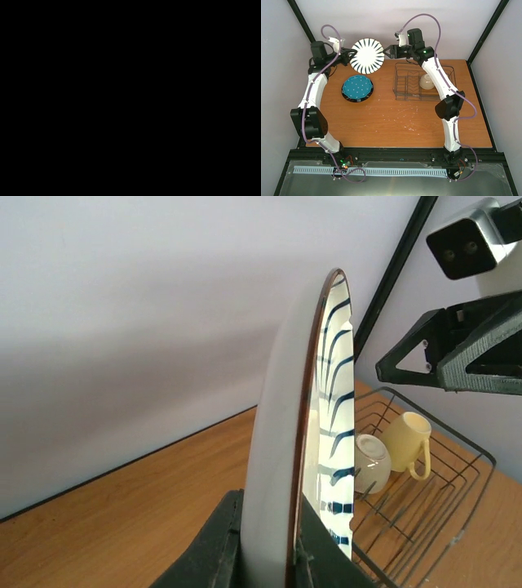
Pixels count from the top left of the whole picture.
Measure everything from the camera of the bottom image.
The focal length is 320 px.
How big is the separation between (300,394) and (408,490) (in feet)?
2.146

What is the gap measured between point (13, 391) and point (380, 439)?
0.603 m

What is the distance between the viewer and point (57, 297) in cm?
30.8

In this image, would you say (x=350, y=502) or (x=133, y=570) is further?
(x=133, y=570)

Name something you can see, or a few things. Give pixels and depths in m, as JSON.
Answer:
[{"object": "small white bowl", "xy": [371, 461], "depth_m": 0.557}, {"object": "pale yellow mug", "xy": [409, 439], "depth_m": 0.589}]

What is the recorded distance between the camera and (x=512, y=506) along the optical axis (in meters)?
0.669

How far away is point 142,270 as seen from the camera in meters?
0.353

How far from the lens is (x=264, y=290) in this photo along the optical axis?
0.520 m

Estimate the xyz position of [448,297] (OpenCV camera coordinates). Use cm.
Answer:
(46.6, -23.5, 77.5)

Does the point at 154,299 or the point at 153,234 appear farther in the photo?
the point at 154,299

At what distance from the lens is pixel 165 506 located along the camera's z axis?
47.6 cm

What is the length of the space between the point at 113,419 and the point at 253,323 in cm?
27.0

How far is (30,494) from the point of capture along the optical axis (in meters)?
0.421

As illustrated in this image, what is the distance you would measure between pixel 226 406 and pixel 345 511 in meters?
0.431

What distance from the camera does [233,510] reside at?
0.252 ft

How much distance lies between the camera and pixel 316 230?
52.7 cm

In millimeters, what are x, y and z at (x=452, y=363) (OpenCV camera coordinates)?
(114, -17, 187)

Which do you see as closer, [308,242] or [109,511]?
[109,511]
